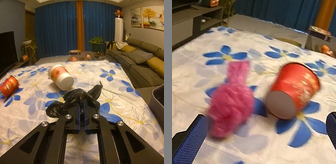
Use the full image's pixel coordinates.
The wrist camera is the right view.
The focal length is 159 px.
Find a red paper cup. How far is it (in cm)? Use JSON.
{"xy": [292, 91], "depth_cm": 21.6}
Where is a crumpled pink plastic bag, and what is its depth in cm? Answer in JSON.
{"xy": [231, 99], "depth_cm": 17.8}
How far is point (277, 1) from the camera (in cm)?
292.1
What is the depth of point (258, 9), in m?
3.075
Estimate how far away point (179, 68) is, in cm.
27.8
